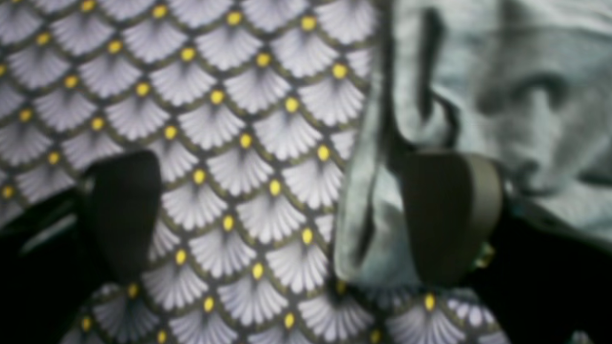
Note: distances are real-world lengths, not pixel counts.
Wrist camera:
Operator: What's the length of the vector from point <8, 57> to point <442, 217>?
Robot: 221 millimetres
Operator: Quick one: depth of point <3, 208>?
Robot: 156 millimetres
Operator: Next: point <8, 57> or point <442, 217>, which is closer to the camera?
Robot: point <442, 217>
